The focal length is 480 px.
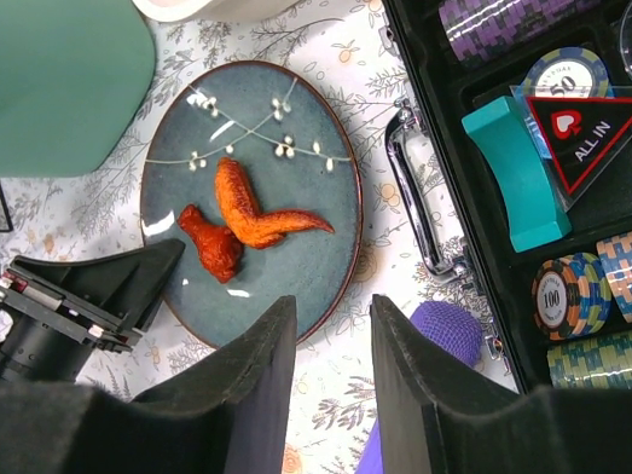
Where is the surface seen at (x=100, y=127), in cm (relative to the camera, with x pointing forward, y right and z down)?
(42.6, -18.9, -9.6)

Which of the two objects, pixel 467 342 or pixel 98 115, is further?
pixel 98 115

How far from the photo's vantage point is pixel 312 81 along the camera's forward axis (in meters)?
0.34

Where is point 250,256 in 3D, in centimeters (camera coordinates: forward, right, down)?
(36.4, -4.9, 1.5)

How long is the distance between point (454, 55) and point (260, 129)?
0.506 feet

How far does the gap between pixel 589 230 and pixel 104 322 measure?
322 mm

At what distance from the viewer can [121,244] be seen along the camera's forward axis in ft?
1.54

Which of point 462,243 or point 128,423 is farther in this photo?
point 462,243

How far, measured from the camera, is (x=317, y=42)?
333mm

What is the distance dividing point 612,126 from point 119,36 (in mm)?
362

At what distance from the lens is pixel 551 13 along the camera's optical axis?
21.7 cm

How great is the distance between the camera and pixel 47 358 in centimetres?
34.6

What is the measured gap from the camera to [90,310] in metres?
0.35

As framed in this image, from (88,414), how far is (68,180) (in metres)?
0.55

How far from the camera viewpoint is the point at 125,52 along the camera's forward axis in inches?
15.53

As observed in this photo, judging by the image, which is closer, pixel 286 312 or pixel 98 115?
pixel 286 312

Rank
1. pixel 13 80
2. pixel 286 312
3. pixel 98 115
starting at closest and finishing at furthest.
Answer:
pixel 286 312, pixel 13 80, pixel 98 115

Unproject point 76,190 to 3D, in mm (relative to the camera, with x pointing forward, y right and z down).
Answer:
(507, -250, -49)

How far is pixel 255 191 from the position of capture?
357 millimetres

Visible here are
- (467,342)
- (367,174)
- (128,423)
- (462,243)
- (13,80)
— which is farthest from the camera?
(13,80)

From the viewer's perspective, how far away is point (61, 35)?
0.35 metres

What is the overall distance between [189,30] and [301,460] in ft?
1.18

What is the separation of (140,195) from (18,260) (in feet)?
0.33
